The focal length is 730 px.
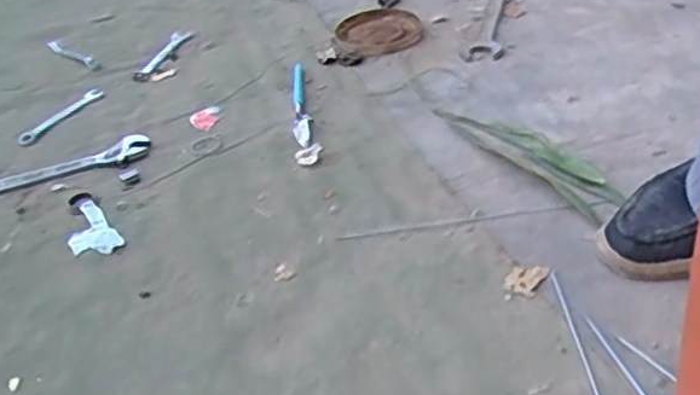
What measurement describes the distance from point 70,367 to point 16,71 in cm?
61.0

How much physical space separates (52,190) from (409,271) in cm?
42.8

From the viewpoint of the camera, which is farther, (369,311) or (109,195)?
(109,195)

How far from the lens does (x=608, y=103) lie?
0.845 meters

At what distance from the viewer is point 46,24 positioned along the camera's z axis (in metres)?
1.167

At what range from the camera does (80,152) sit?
86.6 centimetres

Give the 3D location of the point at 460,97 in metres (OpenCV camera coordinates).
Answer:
(0.134, -0.122, 0.886)

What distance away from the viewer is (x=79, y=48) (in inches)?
43.26

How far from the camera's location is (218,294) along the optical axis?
0.661 metres

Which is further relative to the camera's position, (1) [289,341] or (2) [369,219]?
(2) [369,219]

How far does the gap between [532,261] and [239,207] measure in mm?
304

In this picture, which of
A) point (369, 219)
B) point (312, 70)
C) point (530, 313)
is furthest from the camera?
point (312, 70)

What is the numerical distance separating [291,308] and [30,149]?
0.444 metres

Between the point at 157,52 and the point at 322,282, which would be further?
the point at 157,52

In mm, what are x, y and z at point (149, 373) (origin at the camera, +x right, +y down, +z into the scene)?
(-162, 142, 589)

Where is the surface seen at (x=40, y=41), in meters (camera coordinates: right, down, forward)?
(-0.473, -0.238, 1.118)

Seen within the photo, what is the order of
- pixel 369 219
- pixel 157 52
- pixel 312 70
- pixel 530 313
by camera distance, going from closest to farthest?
pixel 530 313 → pixel 369 219 → pixel 312 70 → pixel 157 52

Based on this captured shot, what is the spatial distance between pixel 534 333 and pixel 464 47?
511 mm

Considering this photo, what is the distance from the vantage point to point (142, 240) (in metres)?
0.732

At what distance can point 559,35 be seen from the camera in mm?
994

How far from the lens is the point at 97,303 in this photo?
0.659 m

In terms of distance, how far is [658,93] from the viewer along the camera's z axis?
0.850 metres

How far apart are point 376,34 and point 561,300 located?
564 millimetres
